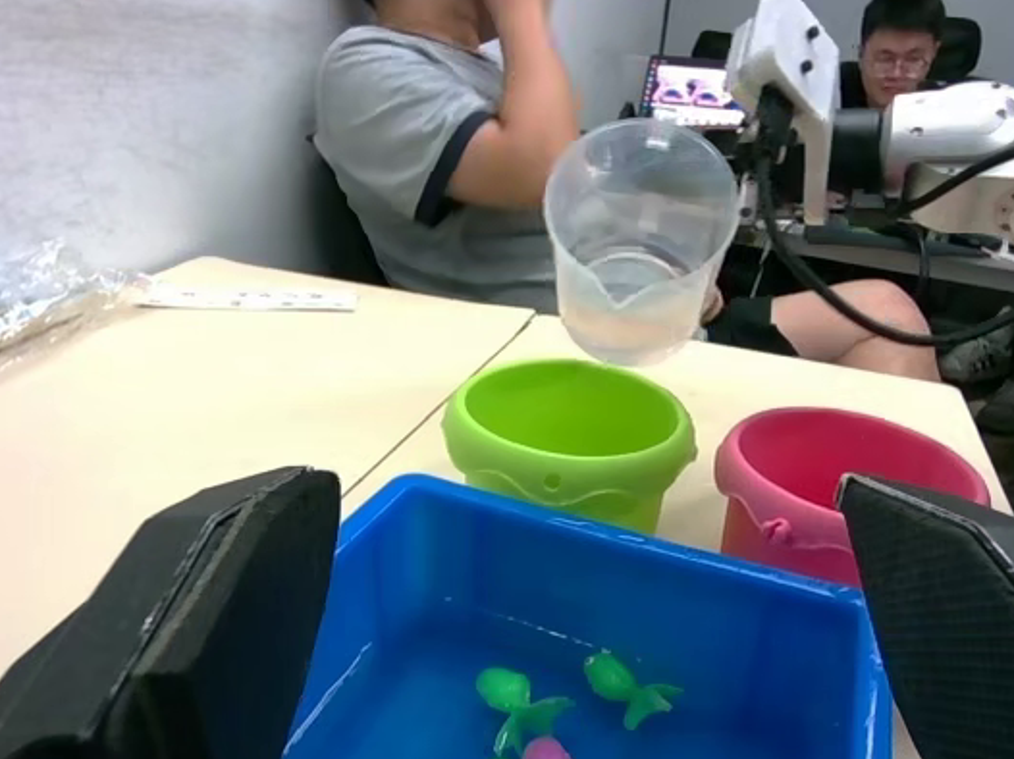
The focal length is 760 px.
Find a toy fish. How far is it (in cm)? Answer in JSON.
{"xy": [612, 680], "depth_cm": 30.2}
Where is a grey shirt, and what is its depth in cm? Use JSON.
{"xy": [403, 101], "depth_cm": 86.1}
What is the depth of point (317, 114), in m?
0.901
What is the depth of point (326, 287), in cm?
82.3
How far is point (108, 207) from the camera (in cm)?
69.5
